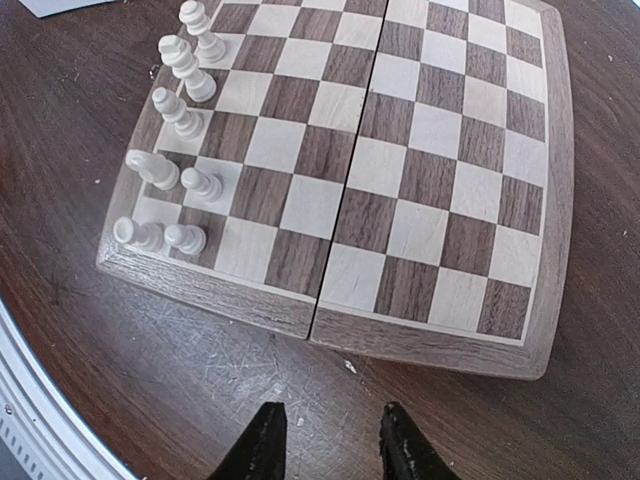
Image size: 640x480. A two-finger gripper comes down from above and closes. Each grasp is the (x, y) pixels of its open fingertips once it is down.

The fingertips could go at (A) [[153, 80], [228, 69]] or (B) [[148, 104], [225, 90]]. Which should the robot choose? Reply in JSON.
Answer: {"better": "A", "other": "slips"}

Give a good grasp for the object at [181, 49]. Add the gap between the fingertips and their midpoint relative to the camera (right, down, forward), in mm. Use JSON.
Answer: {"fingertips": [[183, 100], [198, 48]], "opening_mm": 37, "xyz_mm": [-77, -94, 168]}

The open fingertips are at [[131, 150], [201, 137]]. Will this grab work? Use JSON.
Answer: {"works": false, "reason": "slips"}

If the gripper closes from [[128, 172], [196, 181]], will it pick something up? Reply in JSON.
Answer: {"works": true}

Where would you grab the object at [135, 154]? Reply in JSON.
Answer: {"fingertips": [[145, 203], [180, 144]]}

